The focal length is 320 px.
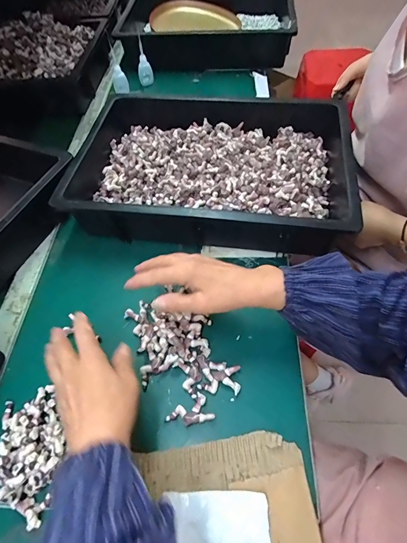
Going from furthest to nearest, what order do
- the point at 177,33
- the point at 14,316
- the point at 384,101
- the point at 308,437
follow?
1. the point at 177,33
2. the point at 14,316
3. the point at 384,101
4. the point at 308,437

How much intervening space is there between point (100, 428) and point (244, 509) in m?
0.180

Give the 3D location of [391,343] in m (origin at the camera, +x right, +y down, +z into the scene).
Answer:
(0.197, 0.076, 0.339)

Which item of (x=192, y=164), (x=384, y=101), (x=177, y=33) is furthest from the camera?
(x=177, y=33)

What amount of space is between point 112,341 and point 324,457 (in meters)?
0.333

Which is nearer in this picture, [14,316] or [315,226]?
[315,226]

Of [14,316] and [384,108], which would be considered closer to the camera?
[384,108]

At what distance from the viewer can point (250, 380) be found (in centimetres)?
41.2

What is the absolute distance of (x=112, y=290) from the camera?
0.493m

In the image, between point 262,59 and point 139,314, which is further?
point 262,59

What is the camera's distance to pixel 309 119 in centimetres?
59.0

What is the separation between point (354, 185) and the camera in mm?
469

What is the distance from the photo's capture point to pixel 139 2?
89.8 cm

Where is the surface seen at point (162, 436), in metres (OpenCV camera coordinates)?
(-0.048, 0.195, 0.382)

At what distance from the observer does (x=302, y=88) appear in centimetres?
134.1

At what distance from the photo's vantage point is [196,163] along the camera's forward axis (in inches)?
22.76

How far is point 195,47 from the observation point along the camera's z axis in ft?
2.802

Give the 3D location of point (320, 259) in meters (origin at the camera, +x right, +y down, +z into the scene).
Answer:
(0.139, -0.015, 0.384)

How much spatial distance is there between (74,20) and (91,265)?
0.902 meters

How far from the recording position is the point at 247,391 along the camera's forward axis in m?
0.404

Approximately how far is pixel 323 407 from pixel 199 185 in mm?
833

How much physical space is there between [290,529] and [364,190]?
1.690 ft

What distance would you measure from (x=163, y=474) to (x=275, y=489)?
4.77 inches
